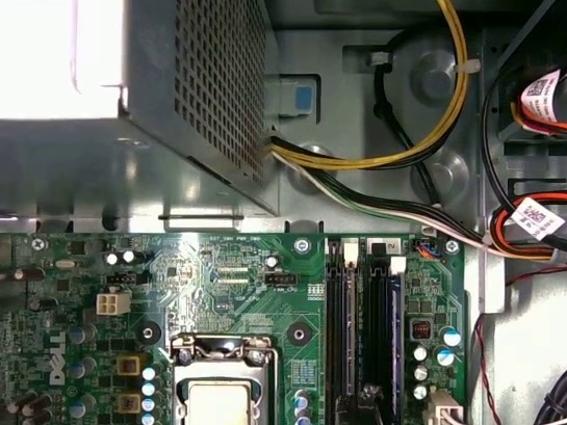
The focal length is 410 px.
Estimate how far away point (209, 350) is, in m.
0.20
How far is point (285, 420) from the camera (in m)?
0.20
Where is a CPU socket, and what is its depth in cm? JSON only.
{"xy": [225, 375], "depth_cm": 19.6}
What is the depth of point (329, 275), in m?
0.20
